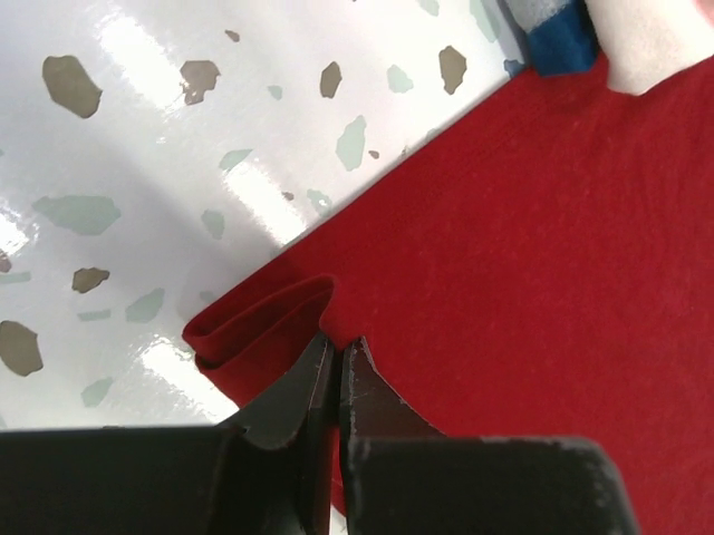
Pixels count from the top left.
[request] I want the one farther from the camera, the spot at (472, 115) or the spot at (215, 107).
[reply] Looks like the spot at (472, 115).
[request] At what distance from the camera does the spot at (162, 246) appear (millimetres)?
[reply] Somewhere near 162 mm.
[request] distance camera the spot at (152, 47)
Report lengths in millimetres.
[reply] About 146 mm from the camera.
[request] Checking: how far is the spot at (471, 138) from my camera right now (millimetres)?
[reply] I'd estimate 204 mm.
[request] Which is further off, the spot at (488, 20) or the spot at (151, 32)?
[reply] The spot at (488, 20) is further away.
